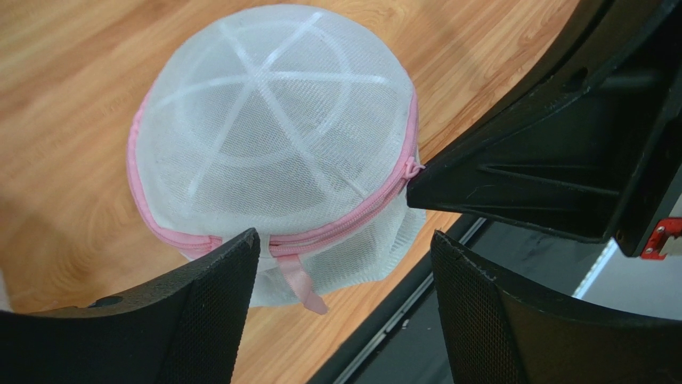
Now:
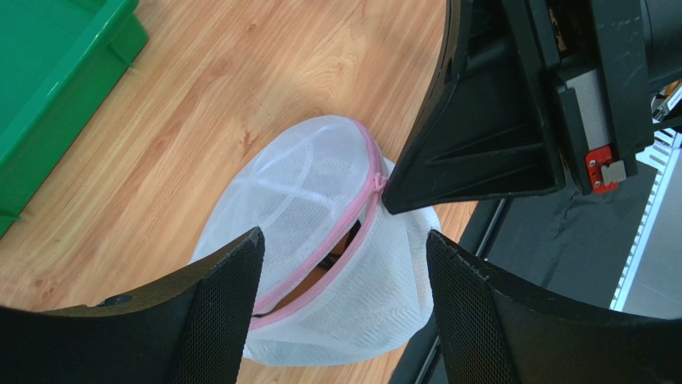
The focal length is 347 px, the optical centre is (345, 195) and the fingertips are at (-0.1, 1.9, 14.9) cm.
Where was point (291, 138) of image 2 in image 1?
[333, 58]
